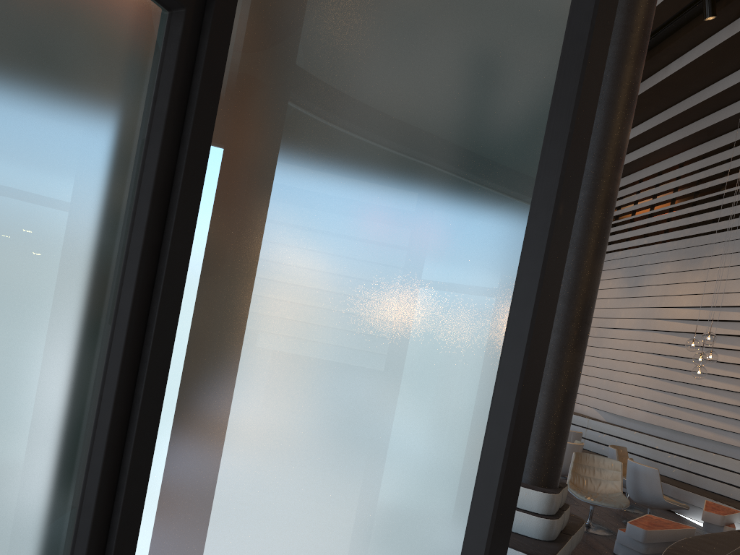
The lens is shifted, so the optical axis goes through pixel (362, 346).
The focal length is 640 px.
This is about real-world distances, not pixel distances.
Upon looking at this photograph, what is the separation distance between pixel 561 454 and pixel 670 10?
18.3 ft

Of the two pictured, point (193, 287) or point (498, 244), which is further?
point (193, 287)

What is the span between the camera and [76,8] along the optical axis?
25.2 inches

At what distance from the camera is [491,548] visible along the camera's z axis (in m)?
0.60

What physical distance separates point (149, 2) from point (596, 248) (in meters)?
4.80

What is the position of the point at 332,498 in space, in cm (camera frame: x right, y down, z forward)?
(-4, 18, 75)

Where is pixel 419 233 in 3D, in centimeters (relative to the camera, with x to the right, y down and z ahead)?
(6, -13, 71)

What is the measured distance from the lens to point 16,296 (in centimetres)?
64

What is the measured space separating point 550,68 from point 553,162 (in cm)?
12

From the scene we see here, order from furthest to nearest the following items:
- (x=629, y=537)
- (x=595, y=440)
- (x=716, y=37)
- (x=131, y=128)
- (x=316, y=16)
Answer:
(x=595, y=440) → (x=716, y=37) → (x=629, y=537) → (x=316, y=16) → (x=131, y=128)

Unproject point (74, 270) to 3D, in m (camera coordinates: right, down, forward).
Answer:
(-0.32, -0.08, 0.70)

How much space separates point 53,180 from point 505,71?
0.48 m

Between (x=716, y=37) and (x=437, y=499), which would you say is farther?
(x=716, y=37)

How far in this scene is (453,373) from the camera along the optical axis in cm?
67

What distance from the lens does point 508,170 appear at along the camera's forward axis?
0.66 metres

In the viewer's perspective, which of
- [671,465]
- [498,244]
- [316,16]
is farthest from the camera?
[671,465]

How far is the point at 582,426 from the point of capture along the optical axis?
1108 centimetres

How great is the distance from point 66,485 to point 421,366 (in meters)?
0.44

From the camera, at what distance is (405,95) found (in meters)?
0.74

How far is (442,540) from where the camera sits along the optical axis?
0.66m

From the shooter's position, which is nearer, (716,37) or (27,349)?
(27,349)

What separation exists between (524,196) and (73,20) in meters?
0.49

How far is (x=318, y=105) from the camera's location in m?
0.80
